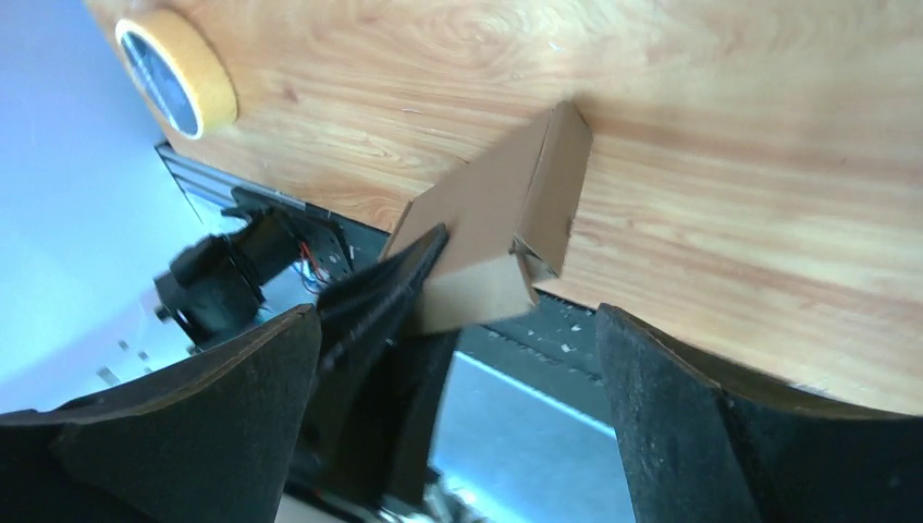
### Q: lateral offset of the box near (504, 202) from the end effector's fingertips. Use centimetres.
Right by 3cm.

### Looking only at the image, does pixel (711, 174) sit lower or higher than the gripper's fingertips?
Higher.

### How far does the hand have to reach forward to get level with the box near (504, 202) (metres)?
Approx. 0.07m.

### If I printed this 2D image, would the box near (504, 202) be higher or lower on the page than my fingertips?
Higher.

